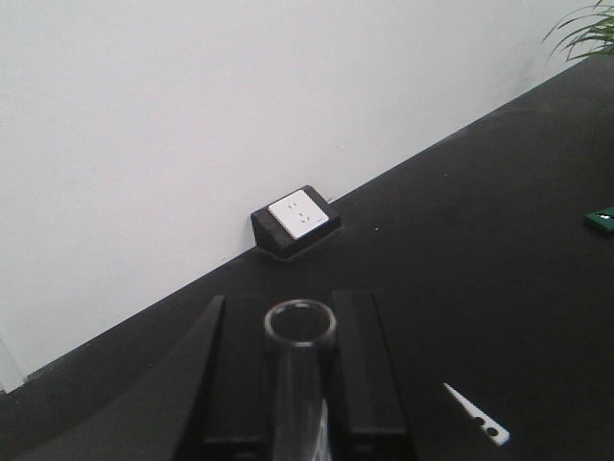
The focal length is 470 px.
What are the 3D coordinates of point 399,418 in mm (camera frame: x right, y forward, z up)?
(17, 80, -35)

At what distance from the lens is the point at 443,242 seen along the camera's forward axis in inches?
31.83

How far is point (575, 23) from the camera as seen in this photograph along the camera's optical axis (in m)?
1.540

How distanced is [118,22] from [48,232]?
0.986 ft

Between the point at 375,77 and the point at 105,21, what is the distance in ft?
1.837

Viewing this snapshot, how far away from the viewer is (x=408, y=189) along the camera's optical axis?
3.295 ft

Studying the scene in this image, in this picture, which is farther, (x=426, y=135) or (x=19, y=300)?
(x=426, y=135)

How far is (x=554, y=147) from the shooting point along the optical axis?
3.505ft

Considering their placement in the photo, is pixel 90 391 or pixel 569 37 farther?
pixel 569 37

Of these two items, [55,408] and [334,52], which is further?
[334,52]

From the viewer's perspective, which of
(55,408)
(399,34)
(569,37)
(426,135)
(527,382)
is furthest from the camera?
(569,37)

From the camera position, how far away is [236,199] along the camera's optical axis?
2.780ft

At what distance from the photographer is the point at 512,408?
507 millimetres

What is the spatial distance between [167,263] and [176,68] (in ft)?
1.025

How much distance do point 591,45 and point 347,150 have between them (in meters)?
1.207

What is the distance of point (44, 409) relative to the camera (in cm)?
62.1

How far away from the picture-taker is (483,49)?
1.242 metres

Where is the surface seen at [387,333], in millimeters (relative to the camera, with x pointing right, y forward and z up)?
(20, 103, -27)

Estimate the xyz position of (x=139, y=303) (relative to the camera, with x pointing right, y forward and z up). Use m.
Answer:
(-0.254, 0.774, -0.150)

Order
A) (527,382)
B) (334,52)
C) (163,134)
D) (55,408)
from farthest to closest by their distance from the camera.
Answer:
(334,52) → (163,134) → (55,408) → (527,382)

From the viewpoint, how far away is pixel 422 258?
0.776 meters

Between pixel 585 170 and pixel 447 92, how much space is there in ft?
1.241

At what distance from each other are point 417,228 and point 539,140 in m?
0.472
